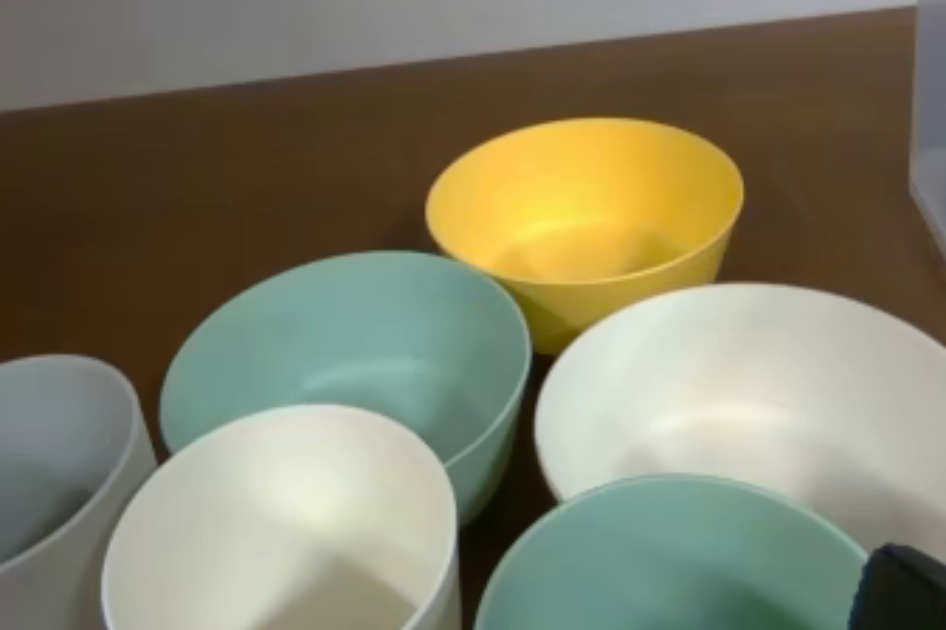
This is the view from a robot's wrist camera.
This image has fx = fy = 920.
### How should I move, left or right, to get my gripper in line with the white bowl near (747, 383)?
right

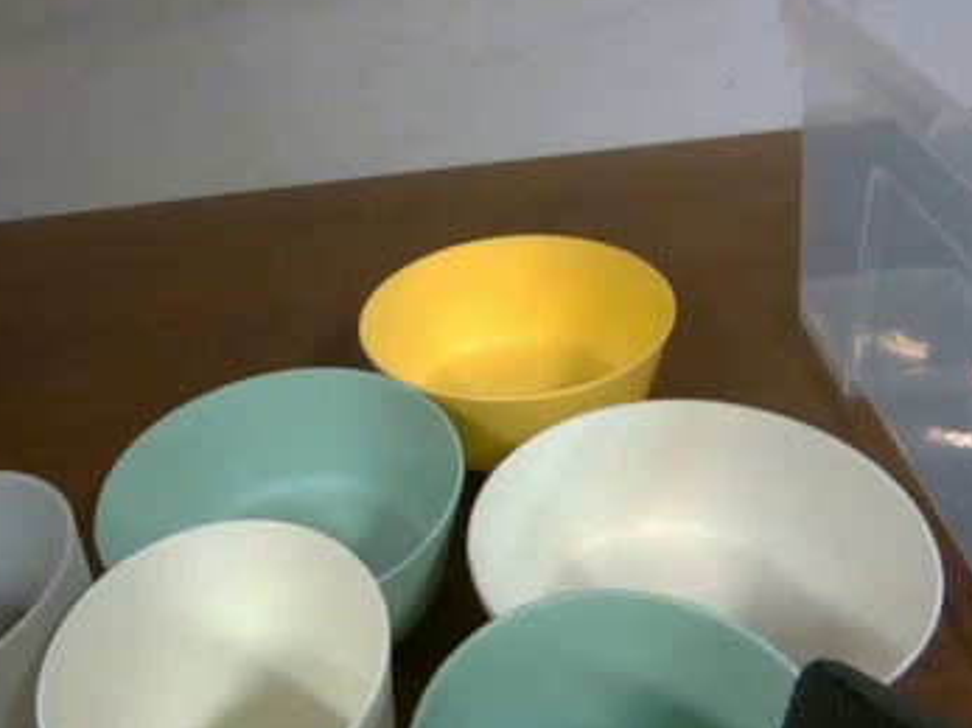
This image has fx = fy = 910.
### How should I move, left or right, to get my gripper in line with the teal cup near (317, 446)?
left

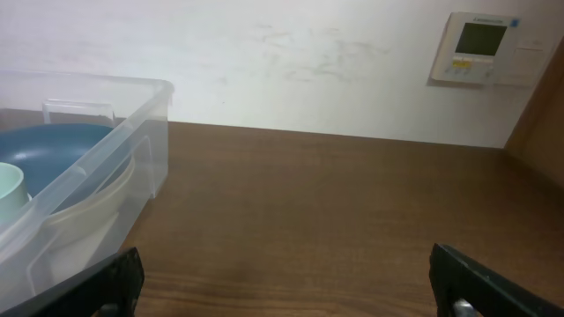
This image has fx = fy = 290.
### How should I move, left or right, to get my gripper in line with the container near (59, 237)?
left

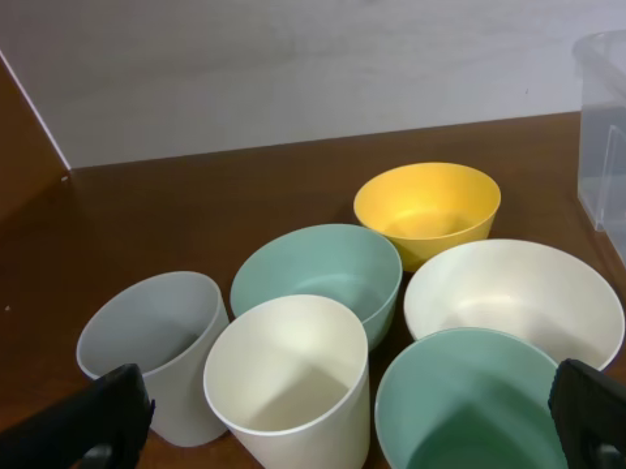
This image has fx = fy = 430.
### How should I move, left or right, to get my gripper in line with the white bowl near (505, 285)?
right

